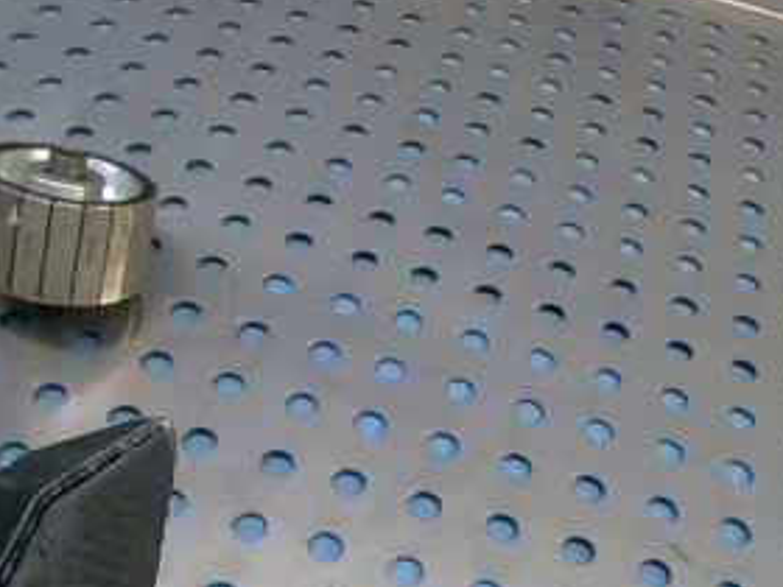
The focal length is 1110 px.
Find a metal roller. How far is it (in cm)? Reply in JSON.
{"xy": [60, 219], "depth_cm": 21.3}
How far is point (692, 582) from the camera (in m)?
0.21
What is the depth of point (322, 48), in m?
0.30
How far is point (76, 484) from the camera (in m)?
0.08
